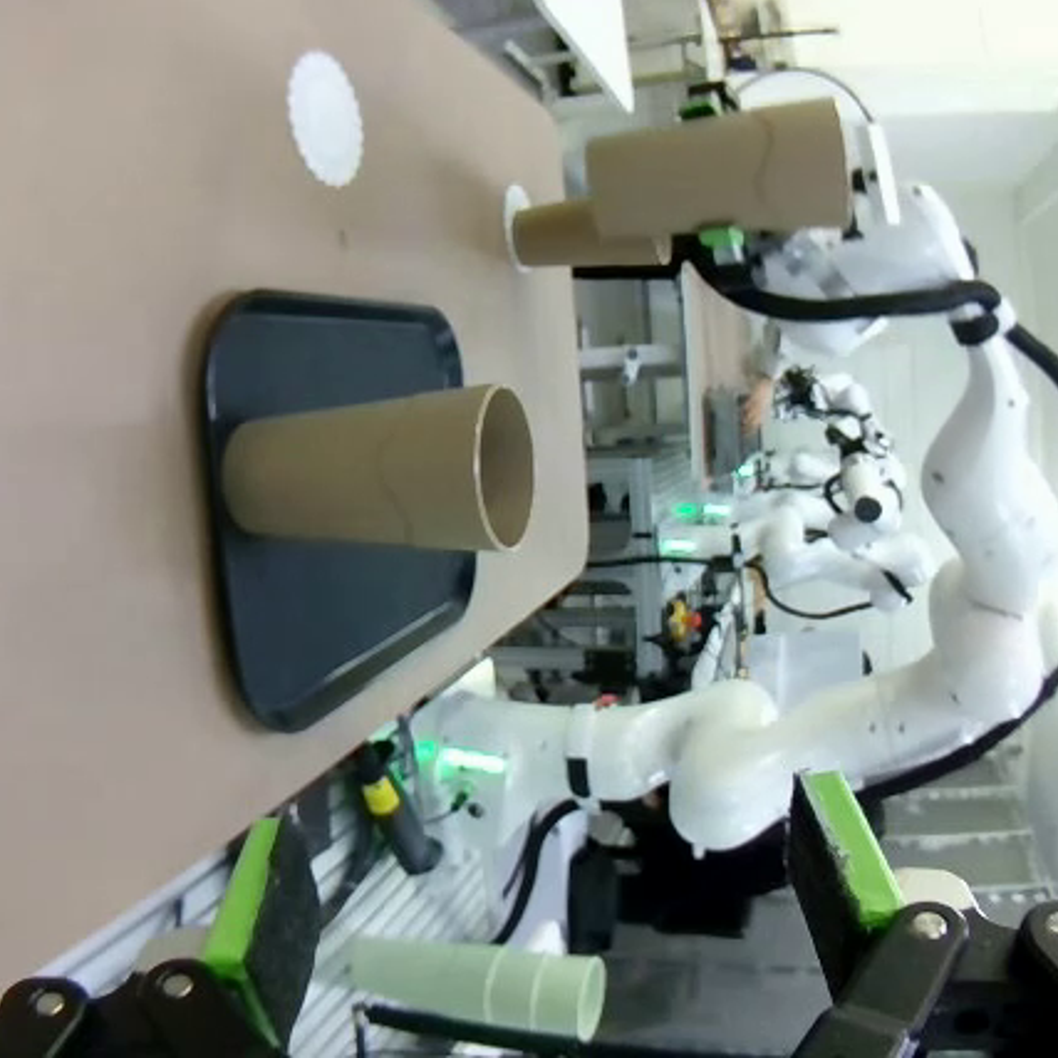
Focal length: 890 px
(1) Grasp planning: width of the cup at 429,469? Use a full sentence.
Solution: The cup at 429,469 is roughly 7.1 centimetres across.
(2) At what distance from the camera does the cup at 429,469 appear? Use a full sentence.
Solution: In camera coordinates, the cup at 429,469 has a depth of 42.2 centimetres.
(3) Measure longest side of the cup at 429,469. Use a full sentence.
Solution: Taking its longest dimension, the cup at 429,469 measures about 17.1 centimetres.
